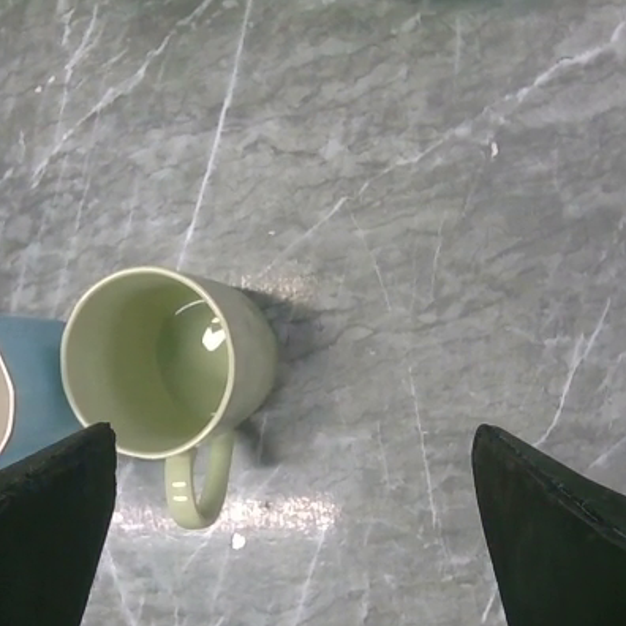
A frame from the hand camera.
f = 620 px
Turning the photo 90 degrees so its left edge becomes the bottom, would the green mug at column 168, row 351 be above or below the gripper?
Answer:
Below.
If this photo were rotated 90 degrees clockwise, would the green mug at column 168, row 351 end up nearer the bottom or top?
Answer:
Top.
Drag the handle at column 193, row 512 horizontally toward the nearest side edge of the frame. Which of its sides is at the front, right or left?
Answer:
Left.
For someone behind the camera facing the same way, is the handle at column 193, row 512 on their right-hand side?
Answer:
No.
